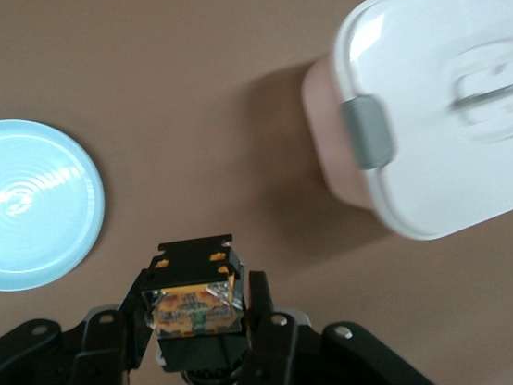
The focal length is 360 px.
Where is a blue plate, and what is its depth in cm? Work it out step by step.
Location: (14, 192)
Edges: (14, 120), (14, 290)
Size in pixels = 290 − 120 = 170 px
True size ≈ 18.4 cm
Depth = focal length × true size ÷ size in pixels = 360 × 18.4 ÷ 170 = 39.0 cm
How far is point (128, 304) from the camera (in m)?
0.129
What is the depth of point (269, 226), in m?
0.462
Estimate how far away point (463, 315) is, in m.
0.518
